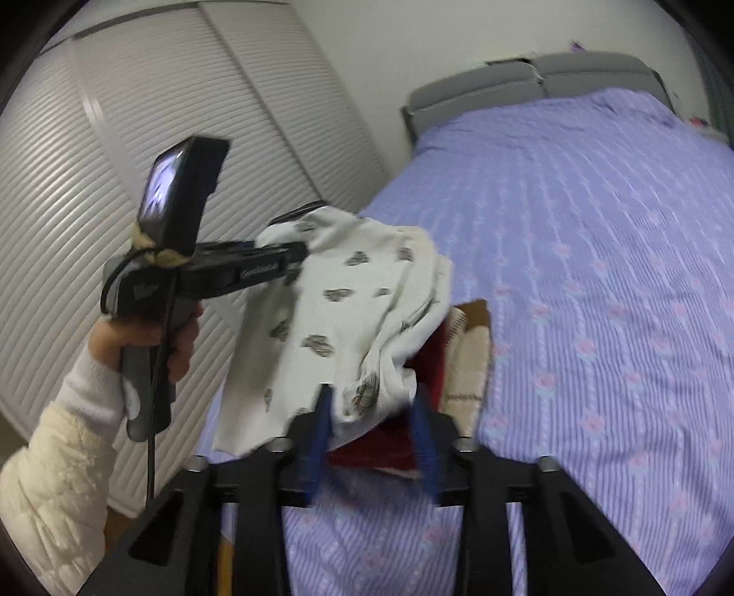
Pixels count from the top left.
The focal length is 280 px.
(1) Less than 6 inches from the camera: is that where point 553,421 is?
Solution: nope
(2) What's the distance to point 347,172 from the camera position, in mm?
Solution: approx. 1701 millimeters
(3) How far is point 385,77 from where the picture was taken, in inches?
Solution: approx. 59.5 inches
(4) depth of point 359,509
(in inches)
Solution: approx. 9.3 inches
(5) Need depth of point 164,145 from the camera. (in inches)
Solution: approx. 30.9 inches
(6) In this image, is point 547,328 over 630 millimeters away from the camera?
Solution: nope
